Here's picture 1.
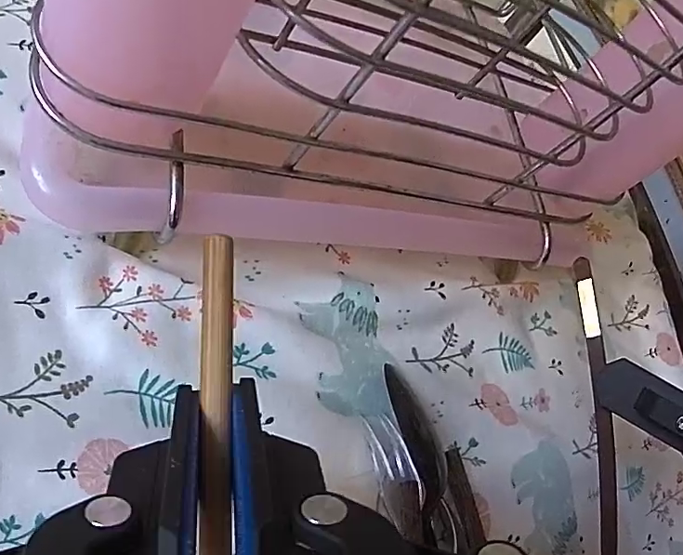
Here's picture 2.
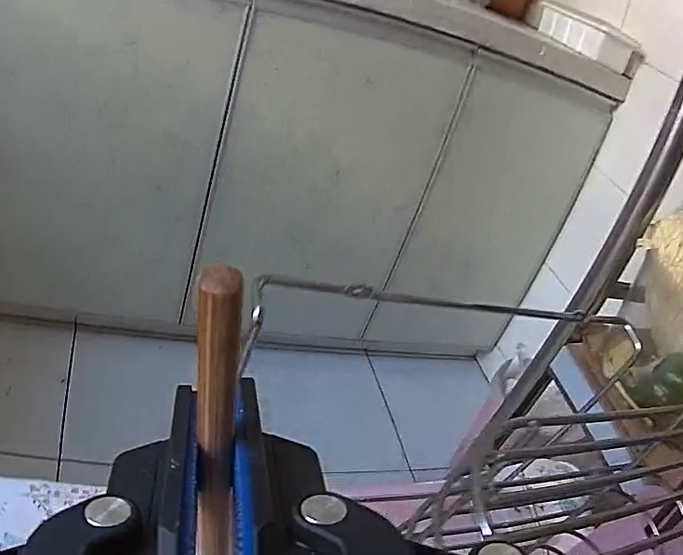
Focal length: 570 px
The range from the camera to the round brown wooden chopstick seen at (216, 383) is 9.4 cm.
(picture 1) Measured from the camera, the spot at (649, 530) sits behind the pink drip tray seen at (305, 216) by 6.4 cm.
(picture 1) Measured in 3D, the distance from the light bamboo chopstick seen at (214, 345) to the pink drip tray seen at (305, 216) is 8.7 cm.
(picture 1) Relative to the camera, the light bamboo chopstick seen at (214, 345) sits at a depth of 11.8 cm.
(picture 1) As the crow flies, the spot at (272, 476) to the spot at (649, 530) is 27.2 cm.
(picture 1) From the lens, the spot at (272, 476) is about 9.3 cm away.
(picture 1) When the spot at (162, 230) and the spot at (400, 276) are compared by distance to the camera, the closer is the spot at (162, 230).
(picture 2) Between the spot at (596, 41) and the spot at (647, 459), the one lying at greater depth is the spot at (596, 41).
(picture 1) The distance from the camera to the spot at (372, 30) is 25.0 cm.
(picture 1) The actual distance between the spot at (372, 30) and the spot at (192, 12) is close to 14.4 cm.
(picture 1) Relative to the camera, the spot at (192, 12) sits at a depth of 12.4 cm.
